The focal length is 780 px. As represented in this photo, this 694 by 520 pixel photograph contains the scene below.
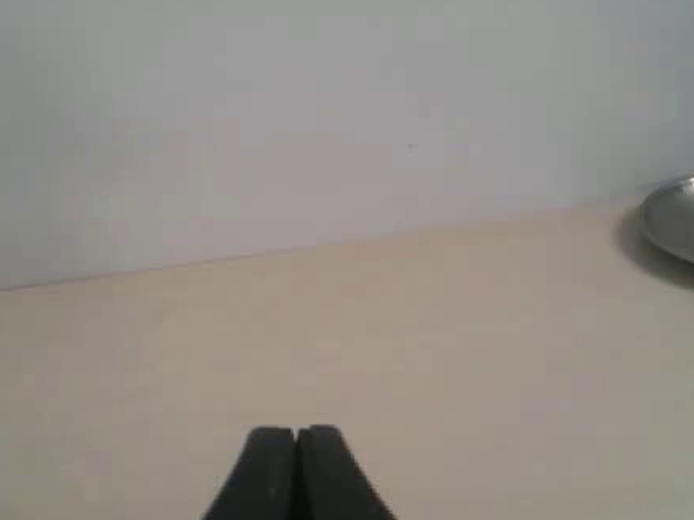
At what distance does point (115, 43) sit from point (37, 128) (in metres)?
0.10

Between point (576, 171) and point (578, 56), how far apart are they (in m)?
0.10

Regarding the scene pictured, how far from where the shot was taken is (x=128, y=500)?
41.2 centimetres

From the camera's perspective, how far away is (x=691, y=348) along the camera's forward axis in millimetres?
495

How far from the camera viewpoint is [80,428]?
0.47 metres

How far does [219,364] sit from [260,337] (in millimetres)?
40

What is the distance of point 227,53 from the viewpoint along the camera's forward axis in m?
0.59

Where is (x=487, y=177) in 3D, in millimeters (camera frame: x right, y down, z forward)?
(115, -68, 663)

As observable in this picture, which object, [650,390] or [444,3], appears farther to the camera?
[444,3]

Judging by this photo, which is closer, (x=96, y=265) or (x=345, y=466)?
(x=345, y=466)

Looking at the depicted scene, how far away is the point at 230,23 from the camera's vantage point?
1.900 feet

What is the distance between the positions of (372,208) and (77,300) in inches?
10.09

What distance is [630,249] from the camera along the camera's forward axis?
0.62 meters

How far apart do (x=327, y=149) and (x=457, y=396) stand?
251 mm

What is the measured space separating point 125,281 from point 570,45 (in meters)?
0.40

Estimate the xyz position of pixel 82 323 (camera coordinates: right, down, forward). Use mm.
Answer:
(-204, 49, 594)

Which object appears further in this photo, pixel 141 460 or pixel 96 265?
pixel 96 265

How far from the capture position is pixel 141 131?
616 mm

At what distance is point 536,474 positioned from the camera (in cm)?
40.8

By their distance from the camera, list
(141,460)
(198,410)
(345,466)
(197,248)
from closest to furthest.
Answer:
1. (345,466)
2. (141,460)
3. (198,410)
4. (197,248)

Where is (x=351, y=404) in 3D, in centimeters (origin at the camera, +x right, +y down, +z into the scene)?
(0.3, 8.7, 47.2)

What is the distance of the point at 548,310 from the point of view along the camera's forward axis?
54.8 cm

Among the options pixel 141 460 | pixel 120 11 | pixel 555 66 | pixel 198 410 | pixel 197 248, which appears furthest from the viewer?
pixel 197 248
